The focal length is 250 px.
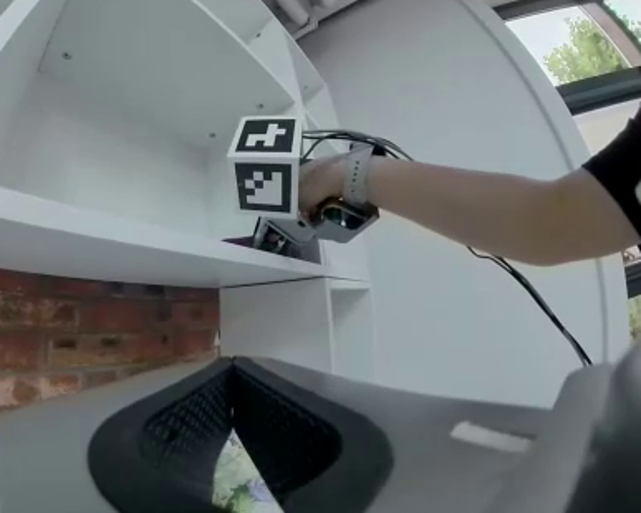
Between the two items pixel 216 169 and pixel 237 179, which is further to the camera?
pixel 216 169

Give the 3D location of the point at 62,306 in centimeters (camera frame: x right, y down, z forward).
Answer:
(-37.5, 8.8, 24.1)

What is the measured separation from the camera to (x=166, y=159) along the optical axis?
1.311 feet

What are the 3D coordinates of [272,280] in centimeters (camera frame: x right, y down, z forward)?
(-7.3, 3.8, 38.8)

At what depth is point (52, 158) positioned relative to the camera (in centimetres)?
19.8

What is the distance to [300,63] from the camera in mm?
650

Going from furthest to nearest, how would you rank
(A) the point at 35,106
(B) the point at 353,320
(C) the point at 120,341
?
(B) the point at 353,320
(C) the point at 120,341
(A) the point at 35,106

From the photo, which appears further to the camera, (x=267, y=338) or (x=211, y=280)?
(x=267, y=338)

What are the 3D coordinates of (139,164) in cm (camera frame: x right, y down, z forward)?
(-30.9, -16.5, 34.3)

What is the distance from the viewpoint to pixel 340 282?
0.447m

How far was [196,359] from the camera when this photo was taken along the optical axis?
48.1 centimetres

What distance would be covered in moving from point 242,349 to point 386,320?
2.288 feet

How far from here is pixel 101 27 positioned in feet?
0.535

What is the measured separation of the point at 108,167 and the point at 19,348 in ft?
1.040

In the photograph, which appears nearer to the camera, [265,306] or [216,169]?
[265,306]

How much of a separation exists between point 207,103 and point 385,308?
0.913 m

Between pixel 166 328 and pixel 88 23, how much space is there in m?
0.537

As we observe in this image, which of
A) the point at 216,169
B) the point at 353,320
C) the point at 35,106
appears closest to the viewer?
the point at 35,106

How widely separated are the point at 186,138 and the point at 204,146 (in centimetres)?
5.1

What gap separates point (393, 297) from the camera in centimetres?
100.2

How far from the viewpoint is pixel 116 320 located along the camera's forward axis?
326mm

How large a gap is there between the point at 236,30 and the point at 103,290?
0.697m

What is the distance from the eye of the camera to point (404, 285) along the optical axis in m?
0.992
